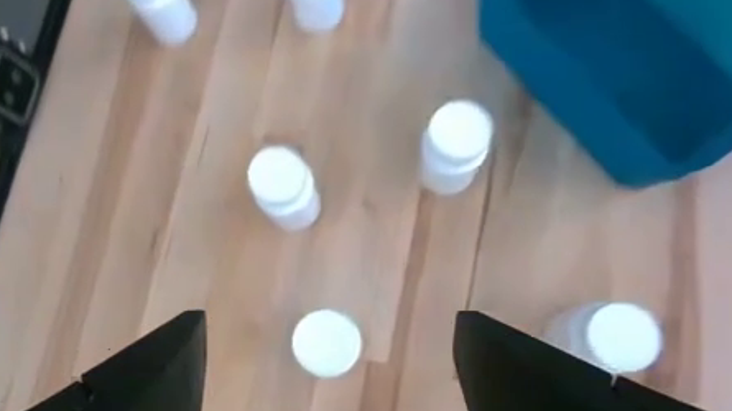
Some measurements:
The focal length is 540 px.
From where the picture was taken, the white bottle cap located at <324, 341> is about 29.9cm away.
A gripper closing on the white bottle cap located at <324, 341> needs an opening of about 3.7cm.
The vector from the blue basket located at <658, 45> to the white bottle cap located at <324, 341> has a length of 31.5cm.
